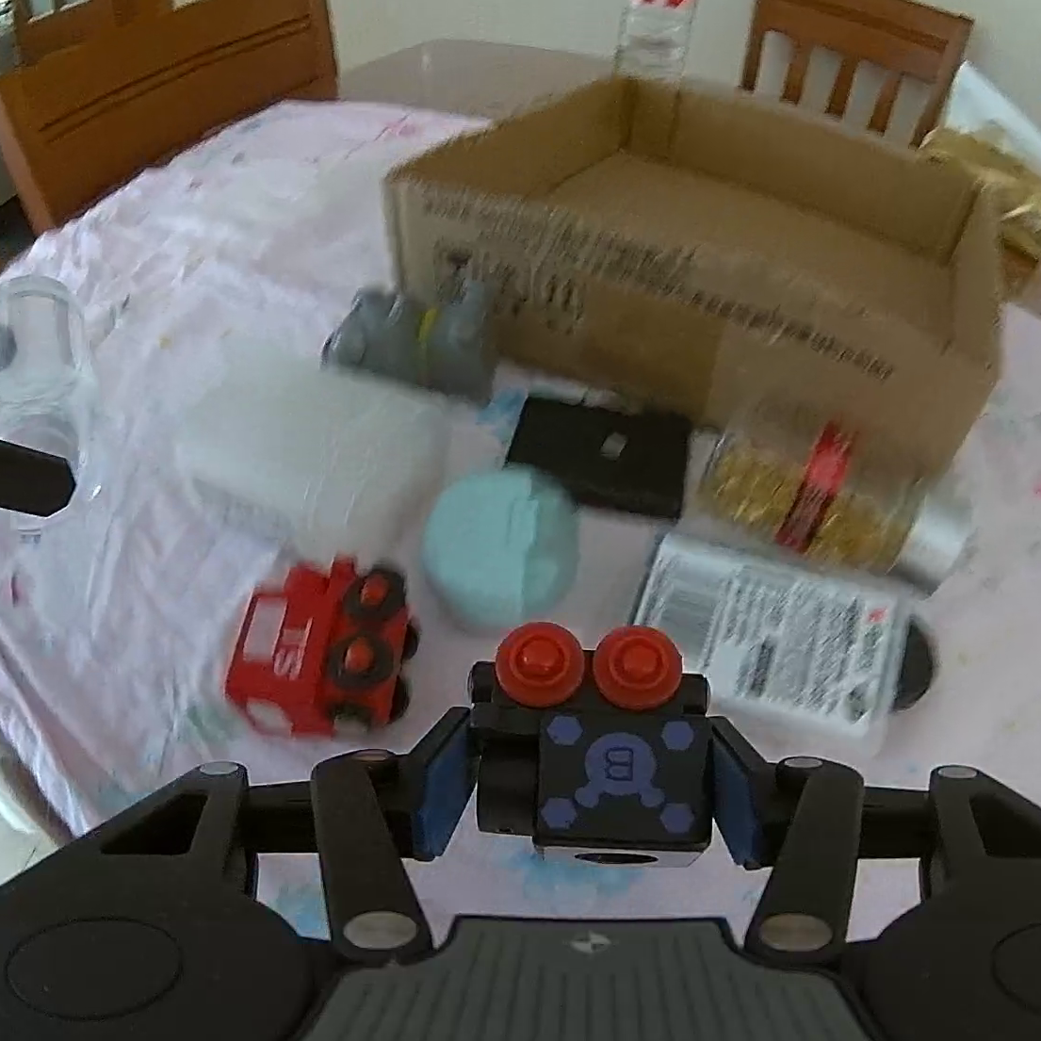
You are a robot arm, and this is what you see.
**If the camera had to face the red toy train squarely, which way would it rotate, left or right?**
Left.

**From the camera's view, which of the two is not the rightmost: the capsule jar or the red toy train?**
The red toy train.

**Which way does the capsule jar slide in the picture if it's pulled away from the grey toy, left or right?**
Right.

